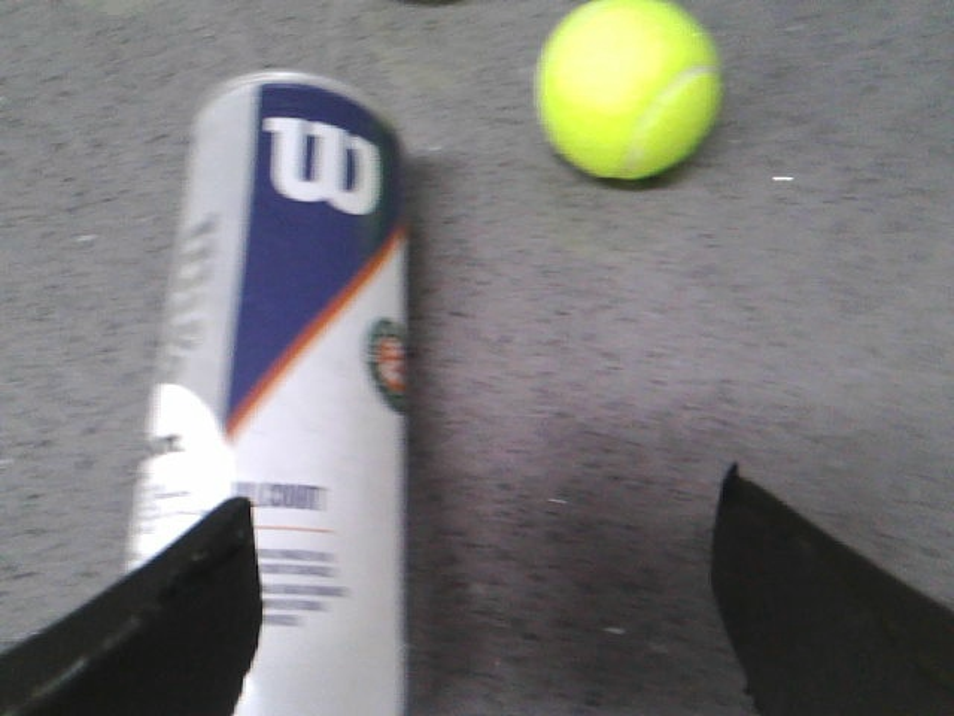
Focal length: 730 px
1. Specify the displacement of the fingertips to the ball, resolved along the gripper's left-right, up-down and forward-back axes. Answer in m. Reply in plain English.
It's 0.051m right, 0.070m up and 0.180m forward.
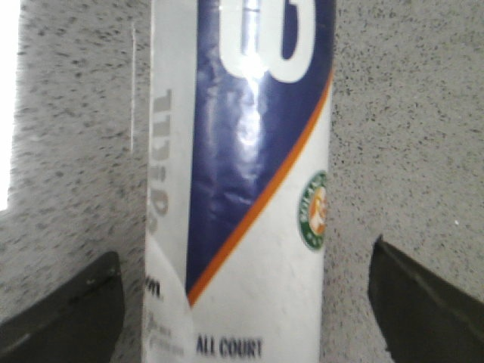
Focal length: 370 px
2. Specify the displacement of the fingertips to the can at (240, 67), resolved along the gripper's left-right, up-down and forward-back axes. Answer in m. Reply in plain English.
It's 0.003m left, 0.064m up and 0.022m back.
